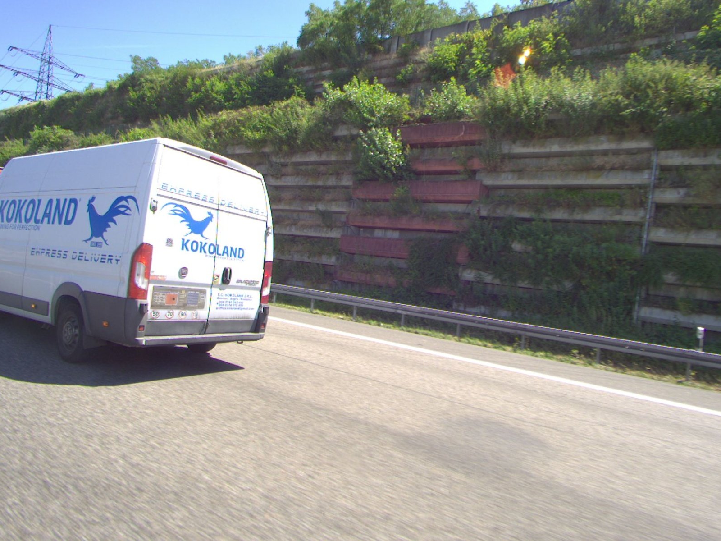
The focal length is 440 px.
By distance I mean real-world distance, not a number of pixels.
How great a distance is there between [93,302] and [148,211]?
4.37 feet

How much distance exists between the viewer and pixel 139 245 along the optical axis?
4965mm

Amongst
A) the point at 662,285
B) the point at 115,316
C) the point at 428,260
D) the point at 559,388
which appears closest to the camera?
the point at 115,316

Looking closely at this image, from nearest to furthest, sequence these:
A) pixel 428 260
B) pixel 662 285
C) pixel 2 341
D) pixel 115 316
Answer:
pixel 115 316, pixel 2 341, pixel 662 285, pixel 428 260

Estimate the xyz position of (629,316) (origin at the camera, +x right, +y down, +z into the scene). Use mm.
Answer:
(8475, 1394, 13454)

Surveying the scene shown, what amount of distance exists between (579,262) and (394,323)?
6699 millimetres

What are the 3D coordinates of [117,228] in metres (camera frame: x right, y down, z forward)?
(-2.75, -0.46, 5.26)

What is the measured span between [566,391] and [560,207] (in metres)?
9.56

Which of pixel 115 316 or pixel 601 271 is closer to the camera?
pixel 115 316

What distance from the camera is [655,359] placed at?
11.7 metres

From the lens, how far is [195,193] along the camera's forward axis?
4.58 metres

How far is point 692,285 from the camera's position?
42.0 ft

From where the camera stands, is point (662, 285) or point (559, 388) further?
point (662, 285)

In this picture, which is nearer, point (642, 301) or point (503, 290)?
point (642, 301)

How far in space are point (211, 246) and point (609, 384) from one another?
8170 millimetres

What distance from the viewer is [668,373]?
11.2m

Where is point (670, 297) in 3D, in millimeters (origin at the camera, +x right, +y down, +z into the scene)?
(9975, 820, 13669)

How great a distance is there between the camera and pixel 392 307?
14.7 metres

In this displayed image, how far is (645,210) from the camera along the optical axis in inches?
546

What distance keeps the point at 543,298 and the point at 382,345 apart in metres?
7.69

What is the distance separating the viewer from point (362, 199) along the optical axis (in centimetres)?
1974

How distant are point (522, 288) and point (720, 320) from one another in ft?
19.7

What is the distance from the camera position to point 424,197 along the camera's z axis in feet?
61.3
